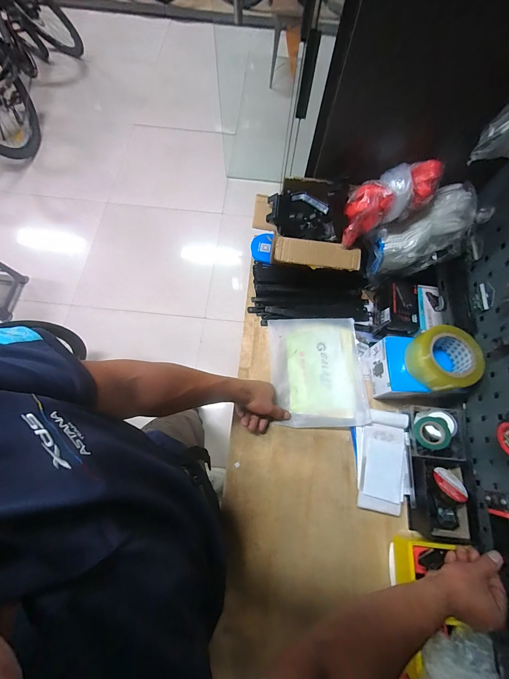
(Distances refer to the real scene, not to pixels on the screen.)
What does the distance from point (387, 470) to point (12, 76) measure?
2.733 meters

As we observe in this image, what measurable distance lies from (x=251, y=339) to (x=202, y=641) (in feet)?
1.675

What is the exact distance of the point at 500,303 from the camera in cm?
51.3

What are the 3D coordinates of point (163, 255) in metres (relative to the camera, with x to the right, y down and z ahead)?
(-0.582, -0.539, 1.805)

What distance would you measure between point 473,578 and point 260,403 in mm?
415

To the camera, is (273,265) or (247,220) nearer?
(273,265)

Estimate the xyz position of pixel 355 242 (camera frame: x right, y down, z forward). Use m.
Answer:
(0.217, -0.210, 0.610)

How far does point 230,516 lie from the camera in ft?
1.823

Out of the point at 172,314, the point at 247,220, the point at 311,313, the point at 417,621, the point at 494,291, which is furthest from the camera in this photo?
the point at 247,220

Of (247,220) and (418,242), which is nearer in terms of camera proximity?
(418,242)

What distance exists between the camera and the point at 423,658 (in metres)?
0.433

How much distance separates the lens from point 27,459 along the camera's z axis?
0.658ft

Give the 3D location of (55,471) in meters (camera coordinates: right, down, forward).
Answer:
(-0.148, 0.098, 0.211)

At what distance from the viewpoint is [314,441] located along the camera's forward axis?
605 millimetres

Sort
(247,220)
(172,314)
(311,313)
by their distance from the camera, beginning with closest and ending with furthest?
(311,313)
(172,314)
(247,220)

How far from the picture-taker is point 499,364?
49.5 centimetres

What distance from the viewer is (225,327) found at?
1571 millimetres

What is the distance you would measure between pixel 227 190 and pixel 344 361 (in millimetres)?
1692

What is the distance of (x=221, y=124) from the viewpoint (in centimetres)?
217.0

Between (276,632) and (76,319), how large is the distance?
1575 mm

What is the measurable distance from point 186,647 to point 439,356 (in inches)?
23.83

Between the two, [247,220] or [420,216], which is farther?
[247,220]

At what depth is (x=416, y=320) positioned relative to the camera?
24.59 inches
